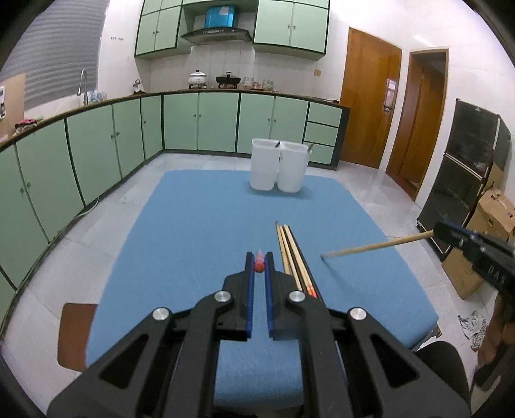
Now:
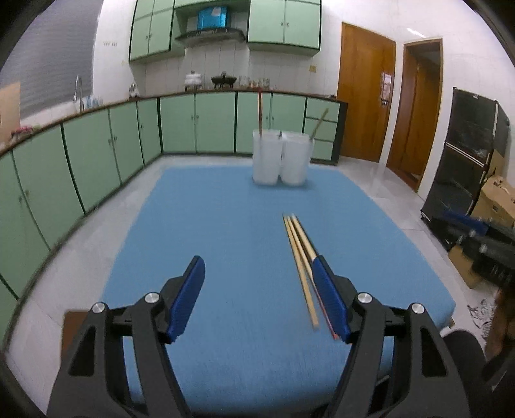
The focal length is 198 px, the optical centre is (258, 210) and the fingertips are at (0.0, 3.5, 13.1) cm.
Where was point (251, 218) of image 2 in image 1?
[245, 224]
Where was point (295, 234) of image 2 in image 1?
[285, 243]
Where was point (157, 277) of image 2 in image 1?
[153, 276]
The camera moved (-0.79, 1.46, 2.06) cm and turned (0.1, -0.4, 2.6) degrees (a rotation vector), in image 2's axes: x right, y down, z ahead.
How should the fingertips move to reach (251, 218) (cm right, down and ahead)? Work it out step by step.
In image 1: (245, 224)
Lens distortion: small
Corrected for the turn = (245, 224) rotated by (-0.1, 0.4, -2.6) degrees = (247, 225)
Shift in y = 225 - 218 = 7 px, too small to triangulate
Depth by eye ≈ 38.3 cm
Right of the camera ≈ -1.5 cm
Down from the camera ≈ 1.4 cm
Offset = (right, down, depth) - fingertips = (-1.5, 1.4, 38.3) - (0.0, 3.5, 13.1) = (-1.5, -2.1, 25.2) cm
Between the fingers? no
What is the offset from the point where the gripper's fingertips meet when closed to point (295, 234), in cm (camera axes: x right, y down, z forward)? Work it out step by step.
In image 1: (285, 243)
Lens distortion: small
Corrected for the turn = (285, 243) rotated by (-0.1, 0.4, -2.6) degrees = (288, 242)
Shift in y = 242 - 234 = 8 px, too small to triangulate
Depth by eye ≈ 34.0 cm
Right of the camera = (x - centre x) * depth / focal length = (295 - 258) * 34.0 / 198 = 6.4 cm
Down from the camera = (y - centre y) * depth / focal length = (234 - 210) * 34.0 / 198 = 4.1 cm
Offset = (right, down, depth) - fingertips = (6.4, 4.1, 34.0) - (0.0, 3.5, 13.1) = (6.4, 0.6, 20.9) cm
Between the fingers? no
